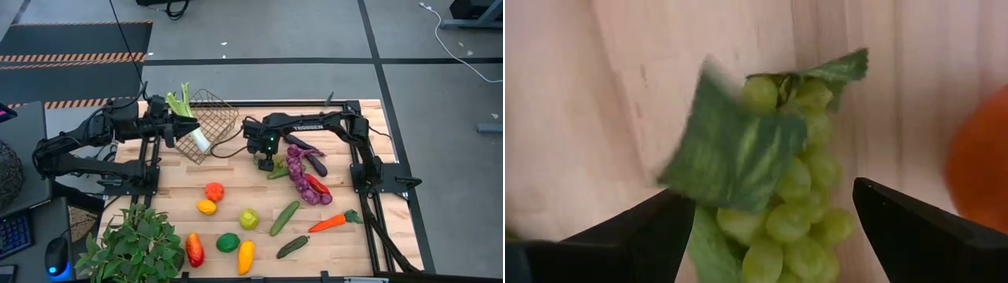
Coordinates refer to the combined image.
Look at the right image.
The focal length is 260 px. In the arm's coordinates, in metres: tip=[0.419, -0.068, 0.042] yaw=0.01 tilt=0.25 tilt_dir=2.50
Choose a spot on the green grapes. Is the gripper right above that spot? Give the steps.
Green grapes: at (804, 205)
Going straight down, the gripper lands at: (779, 186)
Gap right in the picture ≈ 0.011 m
Gap up in the picture ≈ -0.003 m
Picture right, in the arm's axes = (cos(yaw), sin(yaw)) = (cos(0.01), sin(0.01)) = (1.000, 0.010)
Picture up, in the arm's axes = (-sin(yaw), cos(yaw)) = (-0.010, 1.000)
Move = gap right × picture right + gap up × picture up = 0.011 × (1.000, 0.010) + (-0.003) × (-0.010, 1.000) = (0.011, -0.003) m
New position = tip + move = (0.419, -0.068) + (0.011, -0.003) = (0.430, -0.071) m
Distance to move = √(0.011² + (-0.003)²) = 0.011 m
Lined up (within 0.02 m)? 0.011 < 0.02, so yes
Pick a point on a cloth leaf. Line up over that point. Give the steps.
Cloth leaf: at (734, 153)
Going straight down, the gripper lands at: (779, 186)
Gap right in the picture ≈ -0.012 m
Gap up in the picture ≈ 0.020 m
Picture right, in the arm's axes = (cos(yaw), sin(yaw)) = (cos(0.01), sin(0.01)) = (1.000, 0.010)
Picture up, in the arm's axes = (-sin(yaw), cos(yaw)) = (-0.010, 1.000)
Move = gap right × picture right + gap up × picture up = -0.012 × (1.000, 0.010) + 0.020 × (-0.010, 1.000) = (-0.012, 0.020) m
New position = tip + move = (0.419, -0.068) + (-0.012, 0.020) = (0.407, -0.048) m
Distance to move = √((-0.012)² + 0.020²) = 0.023 m
Already lined up (within 0.02 m)? 0.023 ≥ 0.02, so no
